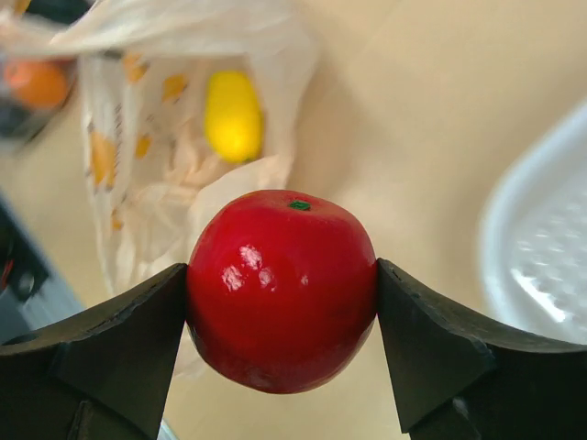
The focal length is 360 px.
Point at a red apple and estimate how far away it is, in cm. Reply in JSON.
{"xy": [283, 288], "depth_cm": 11.2}
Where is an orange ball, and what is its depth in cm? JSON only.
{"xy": [38, 82], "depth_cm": 52.2}
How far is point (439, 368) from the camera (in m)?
0.081
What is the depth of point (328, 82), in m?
0.421
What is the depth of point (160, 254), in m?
0.375
